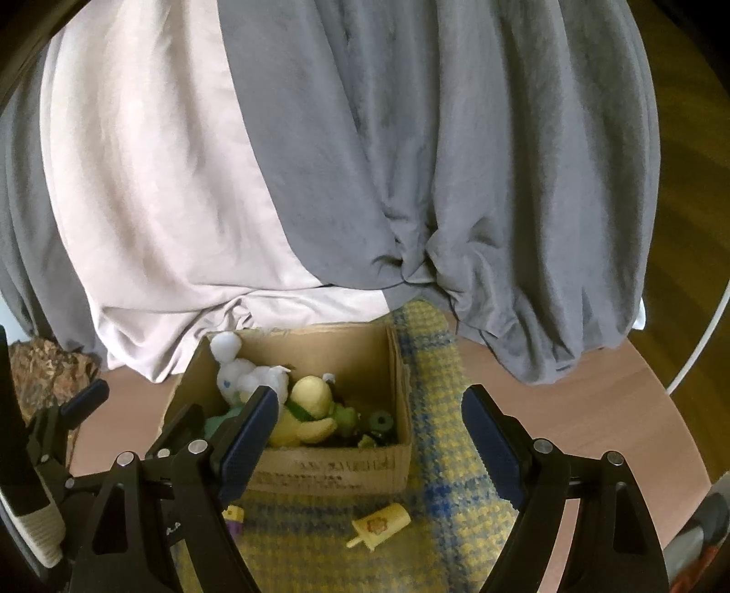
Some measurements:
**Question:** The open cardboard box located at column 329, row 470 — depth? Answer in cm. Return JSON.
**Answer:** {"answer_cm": 21.2}

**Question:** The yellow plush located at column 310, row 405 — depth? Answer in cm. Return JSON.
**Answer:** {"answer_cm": 31.5}

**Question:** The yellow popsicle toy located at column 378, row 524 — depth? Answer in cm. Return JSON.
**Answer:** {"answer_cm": 23.1}

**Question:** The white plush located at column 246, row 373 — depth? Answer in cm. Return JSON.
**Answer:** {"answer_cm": 29.5}

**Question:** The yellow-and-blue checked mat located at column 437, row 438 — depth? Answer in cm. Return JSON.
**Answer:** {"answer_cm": 34.1}

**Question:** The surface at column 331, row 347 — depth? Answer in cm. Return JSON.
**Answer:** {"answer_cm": 32.3}

